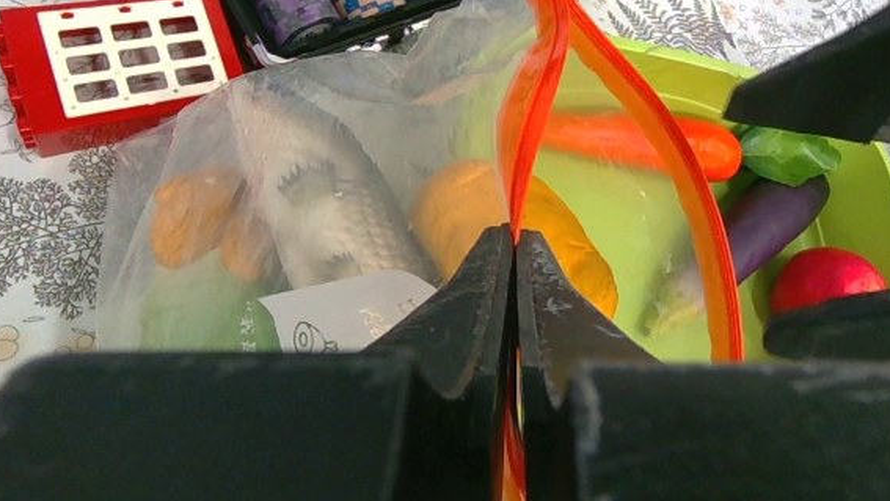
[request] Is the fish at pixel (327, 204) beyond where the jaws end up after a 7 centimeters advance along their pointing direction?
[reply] No.
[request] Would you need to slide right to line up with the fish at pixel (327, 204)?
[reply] No.
